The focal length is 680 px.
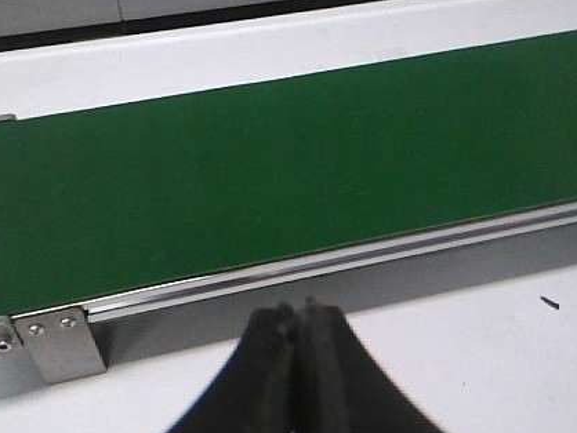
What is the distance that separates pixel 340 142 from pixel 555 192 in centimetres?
12.9

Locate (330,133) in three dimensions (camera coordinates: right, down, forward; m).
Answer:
(0.027, -0.053, 0.425)

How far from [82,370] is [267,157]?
0.163 meters

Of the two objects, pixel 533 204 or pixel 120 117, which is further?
pixel 120 117

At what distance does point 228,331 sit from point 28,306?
0.120 meters

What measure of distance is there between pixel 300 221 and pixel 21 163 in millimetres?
173

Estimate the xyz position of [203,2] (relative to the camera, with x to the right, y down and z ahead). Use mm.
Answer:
(-76, -193, 605)

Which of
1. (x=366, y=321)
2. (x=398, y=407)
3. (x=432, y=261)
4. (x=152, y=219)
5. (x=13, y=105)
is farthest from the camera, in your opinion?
(x=13, y=105)

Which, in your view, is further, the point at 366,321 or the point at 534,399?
the point at 366,321

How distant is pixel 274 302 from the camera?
0.430m

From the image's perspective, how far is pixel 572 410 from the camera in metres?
0.381

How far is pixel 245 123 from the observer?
43.2cm

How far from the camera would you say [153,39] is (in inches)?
23.72

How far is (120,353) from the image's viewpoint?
1.333ft

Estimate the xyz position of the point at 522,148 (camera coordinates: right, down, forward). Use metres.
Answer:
(0.144, -0.042, 0.414)

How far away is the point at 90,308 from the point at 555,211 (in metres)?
0.263

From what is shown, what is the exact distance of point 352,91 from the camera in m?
0.451

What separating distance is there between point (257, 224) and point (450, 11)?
0.361 m

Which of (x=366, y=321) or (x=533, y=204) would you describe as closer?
(x=533, y=204)

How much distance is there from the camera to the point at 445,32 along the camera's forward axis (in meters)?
0.608

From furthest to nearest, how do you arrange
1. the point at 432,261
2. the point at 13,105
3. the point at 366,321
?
the point at 13,105, the point at 432,261, the point at 366,321

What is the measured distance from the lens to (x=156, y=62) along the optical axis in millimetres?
581

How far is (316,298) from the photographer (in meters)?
0.432
